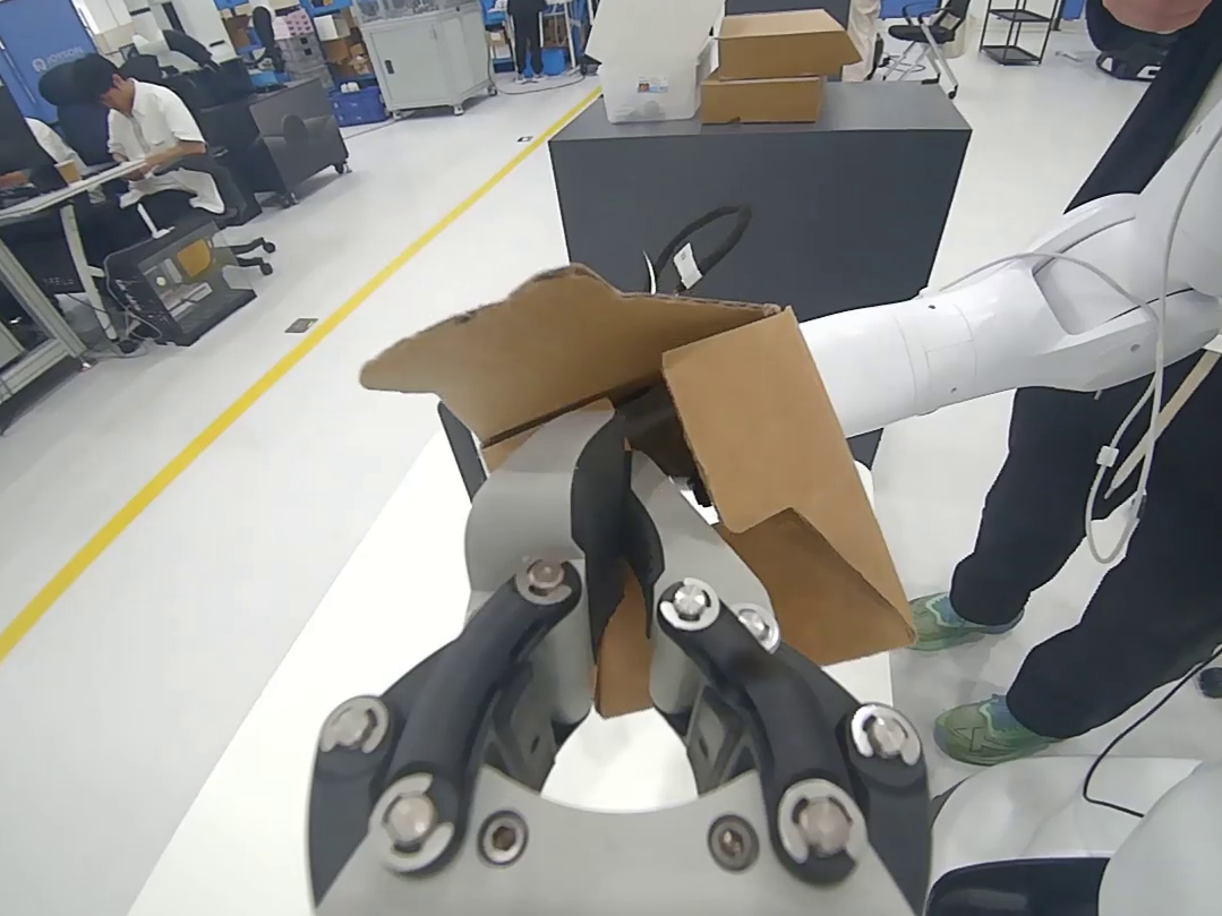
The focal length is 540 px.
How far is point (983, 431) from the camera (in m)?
1.611
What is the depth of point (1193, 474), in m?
0.509
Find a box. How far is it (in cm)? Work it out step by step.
Pixel: (778, 42)
Edge pixels: (718, 46), (851, 41)
Apparent span = sqrt((851 - 718)^2 + (46 - 41)^2) = 133 px
Real span: about 21.9 cm
Depth = focal length * real span / apparent span = 540 * 21.9 / 133 = 88.9 cm
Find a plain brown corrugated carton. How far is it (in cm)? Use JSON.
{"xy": [768, 403], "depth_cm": 11.2}
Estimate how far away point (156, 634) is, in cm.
137.8
